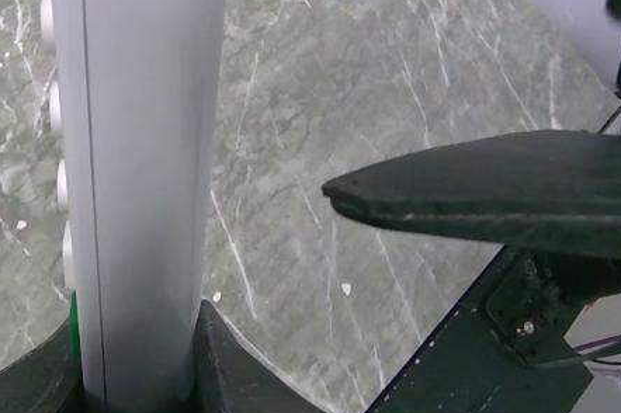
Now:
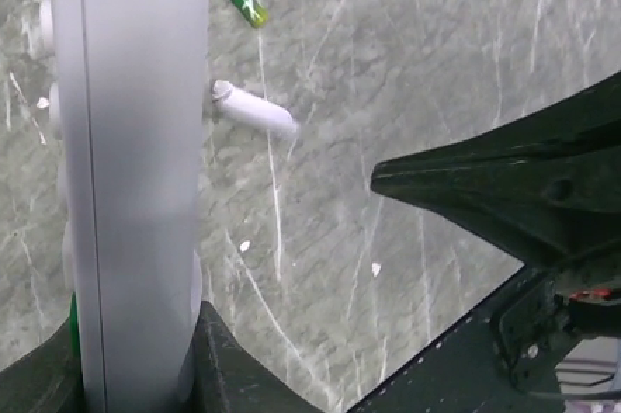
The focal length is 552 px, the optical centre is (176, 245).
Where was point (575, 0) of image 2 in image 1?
[470, 17]
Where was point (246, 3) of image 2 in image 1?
hidden
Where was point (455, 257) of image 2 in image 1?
[424, 261]
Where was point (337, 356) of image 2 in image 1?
[331, 373]
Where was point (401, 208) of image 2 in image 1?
[355, 231]
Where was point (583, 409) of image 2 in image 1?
[614, 374]
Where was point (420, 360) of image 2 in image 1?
[417, 360]
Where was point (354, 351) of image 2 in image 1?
[347, 366]
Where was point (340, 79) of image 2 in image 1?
[267, 140]
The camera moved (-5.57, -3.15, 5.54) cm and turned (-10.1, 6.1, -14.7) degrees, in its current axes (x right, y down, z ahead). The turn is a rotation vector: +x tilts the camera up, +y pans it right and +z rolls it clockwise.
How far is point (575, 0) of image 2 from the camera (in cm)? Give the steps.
In image 1: (470, 17)
Lens distortion: small
Without the rotation = (470, 17) rotated by (10.1, -6.1, 14.7) degrees = (479, -9)
Shift in x = 479 - 575 = -96 px
Pixels from centre = 479 - 176 = 303 px
Depth = (focal length × move right - pixels from centre × move ahead) / shift = (552 × (-5.57) - 303 × 5.54) / (-96) = (-3074.64 - 1678.62) / (-96) = -4753.26 / (-96) = 49.5 cm
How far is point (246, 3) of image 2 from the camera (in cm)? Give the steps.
In image 1: hidden, so can't triangulate
Depth ≈ 33.3 cm
